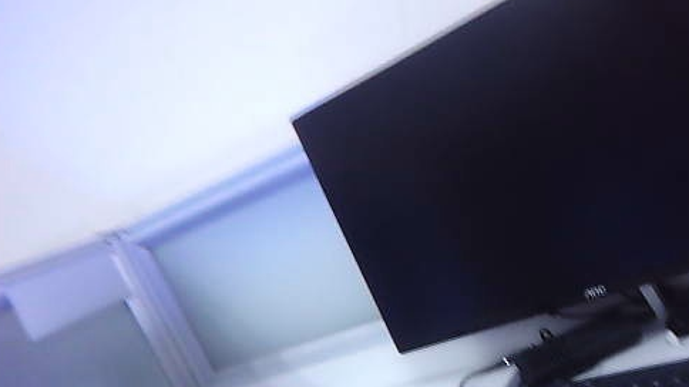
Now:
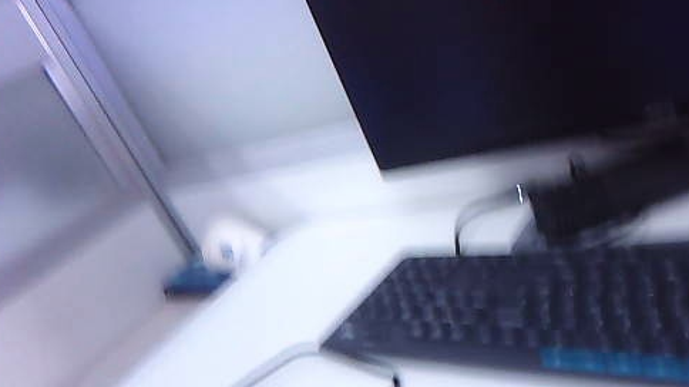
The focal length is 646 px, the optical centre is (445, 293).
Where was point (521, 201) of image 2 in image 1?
[507, 364]
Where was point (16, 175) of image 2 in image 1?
[97, 383]
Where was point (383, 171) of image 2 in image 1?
[401, 352]
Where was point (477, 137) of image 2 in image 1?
[469, 316]
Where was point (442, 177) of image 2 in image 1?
[444, 355]
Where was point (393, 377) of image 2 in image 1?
out of view
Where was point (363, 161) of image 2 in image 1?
[383, 349]
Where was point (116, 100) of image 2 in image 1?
[179, 322]
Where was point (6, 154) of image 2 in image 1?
[92, 366]
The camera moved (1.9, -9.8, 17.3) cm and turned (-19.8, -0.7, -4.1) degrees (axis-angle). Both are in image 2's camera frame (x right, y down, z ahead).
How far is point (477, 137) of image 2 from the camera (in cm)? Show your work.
Same point in image 1: (469, 316)
Lens distortion: small
Without the rotation = (469, 316) rotated by (19.8, 0.7, 4.1) degrees = (485, 88)
Parallax in y = 88 - 137 = -49 px
Pixels from centre = 88 - 293 = -205 px
Depth = (focal length × move down - pixels from centre × move ahead) / parallax = (646 × (-9.8) - (-205) × 17.3) / (-49) = (-6330.8 - (-3546.5)) / (-49) = -2784.3 / (-49) = 56.8 cm
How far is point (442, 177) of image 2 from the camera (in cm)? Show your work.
Same point in image 1: (444, 355)
Lens distortion: small
Without the rotation = (444, 355) rotated by (19.8, 0.7, 4.1) degrees = (456, 128)
Parallax in y = 128 - 177 = -49 px
Pixels from centre = 128 - 293 = -165 px
Depth = (focal length × move down - pixels from centre × move ahead) / parallax = (646 × (-9.8) - (-165) × 17.3) / (-49) = (-6330.8 - (-2854.5)) / (-49) = -3476.3 / (-49) = 70.9 cm
